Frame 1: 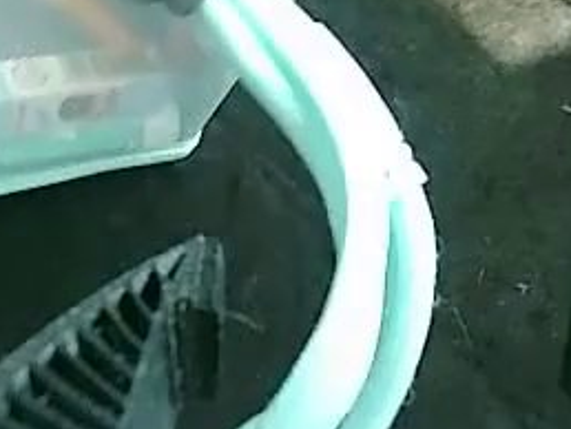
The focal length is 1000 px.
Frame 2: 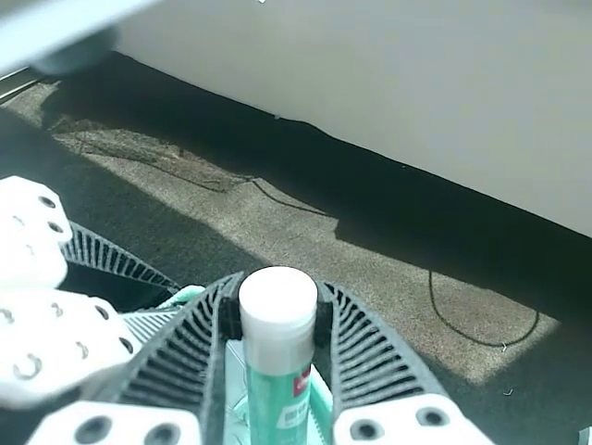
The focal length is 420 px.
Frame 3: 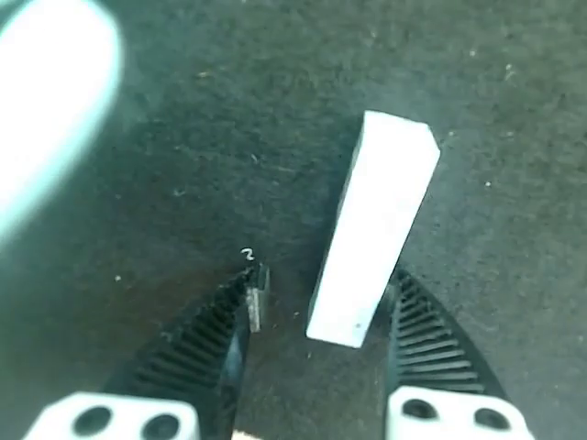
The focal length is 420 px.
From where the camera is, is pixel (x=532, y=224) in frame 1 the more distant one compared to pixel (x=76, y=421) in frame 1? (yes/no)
yes
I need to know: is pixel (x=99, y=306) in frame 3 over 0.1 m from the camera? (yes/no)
yes
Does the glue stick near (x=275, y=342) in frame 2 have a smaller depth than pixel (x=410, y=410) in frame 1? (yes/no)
yes
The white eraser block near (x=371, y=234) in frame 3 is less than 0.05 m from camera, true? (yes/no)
no
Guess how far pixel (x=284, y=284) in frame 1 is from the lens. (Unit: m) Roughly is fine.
around 0.36 m
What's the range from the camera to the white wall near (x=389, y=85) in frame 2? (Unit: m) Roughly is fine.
around 0.41 m
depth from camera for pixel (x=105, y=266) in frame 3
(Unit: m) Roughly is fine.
around 0.15 m
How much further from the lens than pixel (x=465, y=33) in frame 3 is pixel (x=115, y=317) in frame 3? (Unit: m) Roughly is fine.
around 0.06 m
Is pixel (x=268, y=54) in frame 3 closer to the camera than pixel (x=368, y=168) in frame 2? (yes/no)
yes
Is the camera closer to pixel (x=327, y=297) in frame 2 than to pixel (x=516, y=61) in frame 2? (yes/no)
yes
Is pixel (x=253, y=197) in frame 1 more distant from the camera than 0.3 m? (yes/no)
yes
